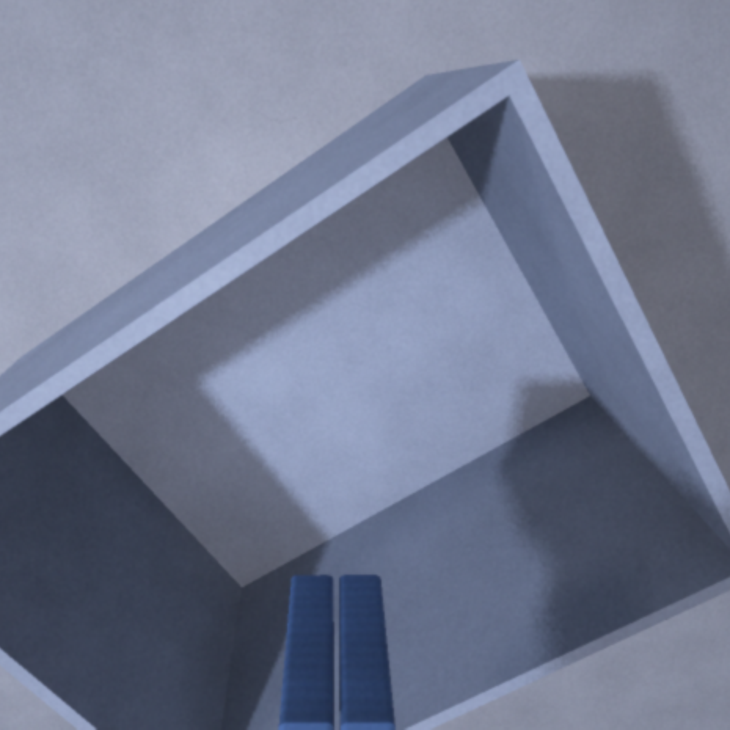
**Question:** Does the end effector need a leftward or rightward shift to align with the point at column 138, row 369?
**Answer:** left

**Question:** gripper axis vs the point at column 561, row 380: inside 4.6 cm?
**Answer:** No.

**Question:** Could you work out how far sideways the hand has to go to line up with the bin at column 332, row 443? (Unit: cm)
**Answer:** left 0.1

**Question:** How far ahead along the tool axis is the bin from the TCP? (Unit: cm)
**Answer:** 8.4

